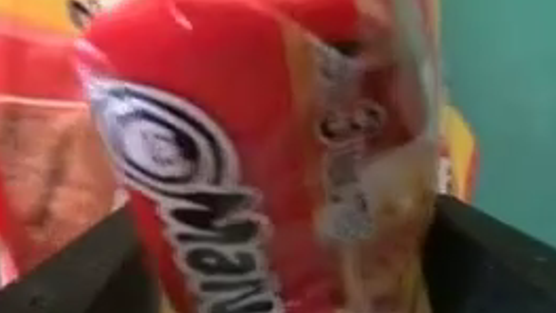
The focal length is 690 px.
Q: What is the depth value of the spot at pixel 322,45 (millimetres)?
A: Around 67 mm
Q: is the spot at pixel 214,182 further away than 40 mm from cam
Write 1 for yes and 0 for no.
A: 1
Q: Let me check the distance from the spot at pixel 322,45 to the spot at pixel 525,189. Answer in millimetres.
A: Around 147 mm
Q: Please report the distance between the lens and the spot at pixel 402,204. Answer in millimetres.
A: Around 87 mm
